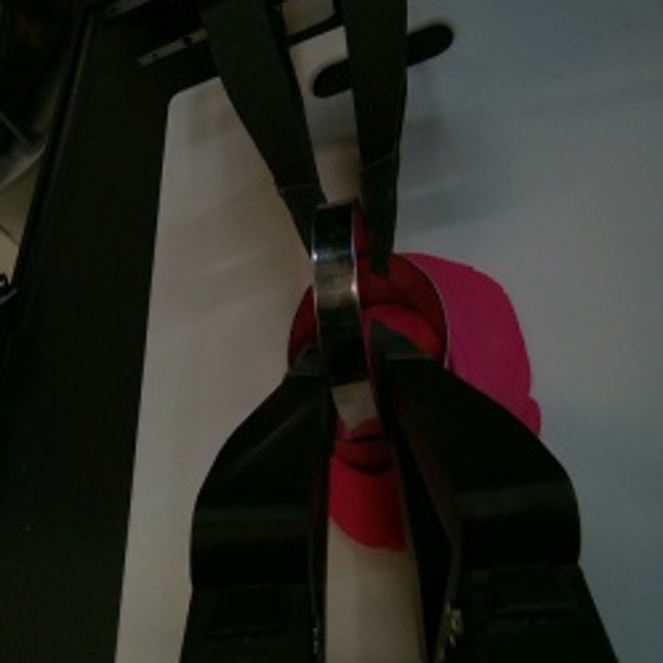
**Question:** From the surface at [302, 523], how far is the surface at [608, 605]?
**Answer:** Roughly 10.2cm

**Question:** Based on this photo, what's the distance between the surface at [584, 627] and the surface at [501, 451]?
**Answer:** Roughly 2.5cm

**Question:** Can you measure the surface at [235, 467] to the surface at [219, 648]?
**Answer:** Roughly 2.5cm

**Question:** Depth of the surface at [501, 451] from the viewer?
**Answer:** Roughly 8.2cm

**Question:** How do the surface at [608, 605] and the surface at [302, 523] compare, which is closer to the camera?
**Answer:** The surface at [302, 523]

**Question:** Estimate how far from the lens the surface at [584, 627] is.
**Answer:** Roughly 6.4cm

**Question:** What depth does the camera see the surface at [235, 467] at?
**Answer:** Roughly 8.2cm

